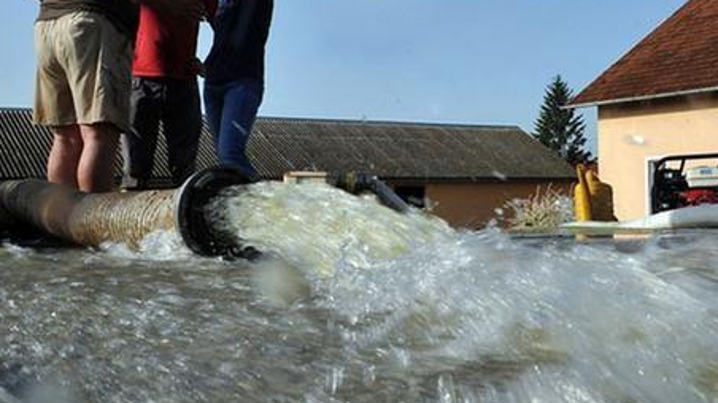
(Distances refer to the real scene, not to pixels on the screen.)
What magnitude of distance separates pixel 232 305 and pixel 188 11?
3.21 meters

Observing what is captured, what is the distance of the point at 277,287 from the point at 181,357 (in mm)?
768

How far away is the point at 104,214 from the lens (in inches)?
173

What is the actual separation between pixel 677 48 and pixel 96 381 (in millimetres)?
25607

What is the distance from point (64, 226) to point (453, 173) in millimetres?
32262

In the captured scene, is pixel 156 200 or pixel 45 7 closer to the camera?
pixel 156 200

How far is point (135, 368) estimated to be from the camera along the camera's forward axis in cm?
212

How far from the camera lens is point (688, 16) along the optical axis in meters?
27.2

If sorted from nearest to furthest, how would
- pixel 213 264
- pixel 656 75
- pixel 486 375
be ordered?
pixel 486 375 → pixel 213 264 → pixel 656 75

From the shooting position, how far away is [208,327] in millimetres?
2426

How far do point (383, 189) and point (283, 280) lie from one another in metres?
2.76

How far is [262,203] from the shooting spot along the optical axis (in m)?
3.73

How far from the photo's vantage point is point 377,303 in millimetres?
2522

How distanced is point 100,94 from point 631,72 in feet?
73.4

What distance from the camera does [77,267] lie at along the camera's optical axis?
371 centimetres

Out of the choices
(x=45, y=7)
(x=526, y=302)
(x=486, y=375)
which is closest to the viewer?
(x=486, y=375)

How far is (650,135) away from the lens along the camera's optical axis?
2527 centimetres

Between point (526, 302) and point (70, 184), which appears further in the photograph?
point (70, 184)

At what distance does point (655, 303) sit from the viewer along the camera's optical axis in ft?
7.11

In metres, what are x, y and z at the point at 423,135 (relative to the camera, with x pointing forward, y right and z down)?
(40.66, 2.47, -2.49)

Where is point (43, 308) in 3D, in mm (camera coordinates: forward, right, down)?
(2855, -821, 283)

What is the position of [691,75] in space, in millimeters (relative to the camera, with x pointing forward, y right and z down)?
(24215, 7655, -2912)
